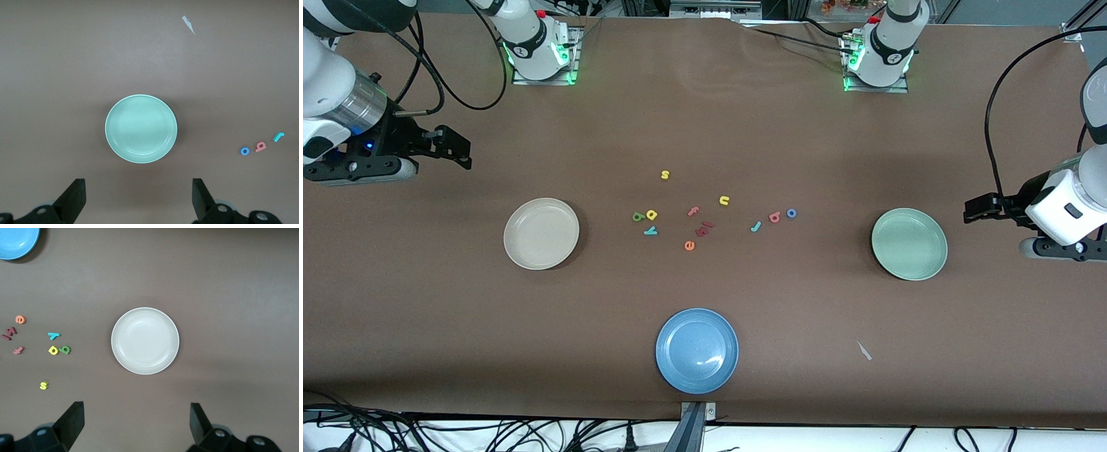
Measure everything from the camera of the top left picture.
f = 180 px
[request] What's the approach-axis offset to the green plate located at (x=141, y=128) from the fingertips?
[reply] 0.354 meters.
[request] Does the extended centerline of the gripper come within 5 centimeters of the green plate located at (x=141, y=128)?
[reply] Yes.
